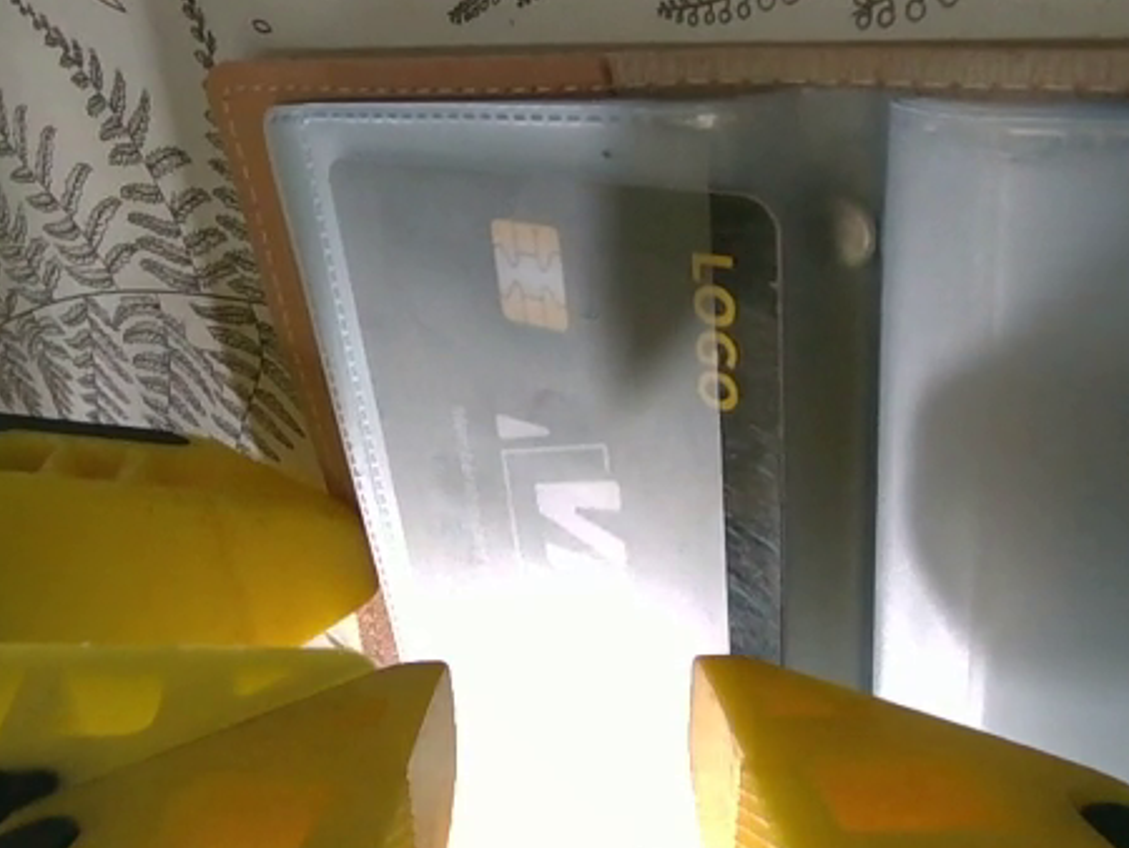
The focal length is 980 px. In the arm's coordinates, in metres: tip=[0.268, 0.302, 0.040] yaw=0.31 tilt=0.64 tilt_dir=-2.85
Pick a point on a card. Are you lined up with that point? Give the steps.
Card: at (560, 397)
Spot straight below the gripper: (670, 604)
Offset right in the picture: about -0.014 m
Offset up in the picture: about 0.022 m
Picture right, in the arm's axes = (cos(yaw), sin(yaw)) = (cos(0.31), sin(0.31)) = (0.952, 0.305)
Picture up, in the arm's axes = (-sin(yaw), cos(yaw)) = (-0.305, 0.952)
Move = offset right * picture right + offset up * picture up = -0.014 * (0.952, 0.305) + 0.022 * (-0.305, 0.952) = (-0.020, 0.017) m
Target = tip + move = (0.268, 0.302) + (-0.020, 0.017) = (0.248, 0.319) m
Length of the move = sqrt((-0.020)^2 + 0.017^2) = 0.026 m
Lined up (within 0.02 m)? 0.026 >= 0.02, so no
